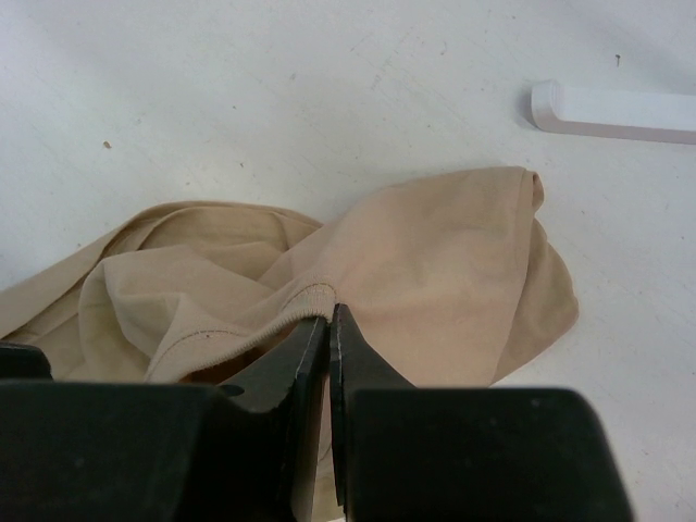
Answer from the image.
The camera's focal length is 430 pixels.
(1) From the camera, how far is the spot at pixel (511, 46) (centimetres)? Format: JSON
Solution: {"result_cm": 34}
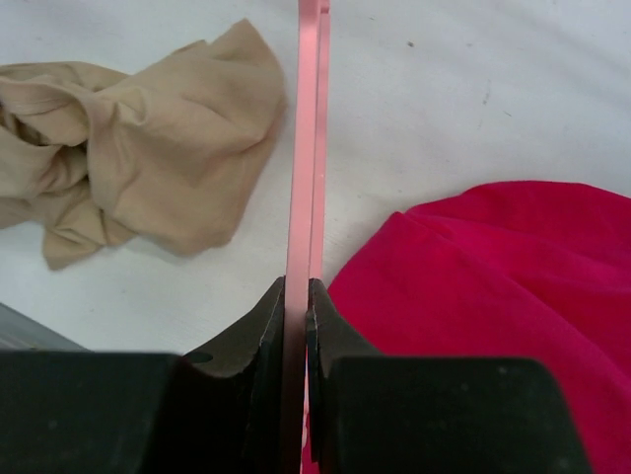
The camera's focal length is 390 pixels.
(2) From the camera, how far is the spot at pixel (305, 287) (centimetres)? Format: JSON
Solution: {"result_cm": 11}
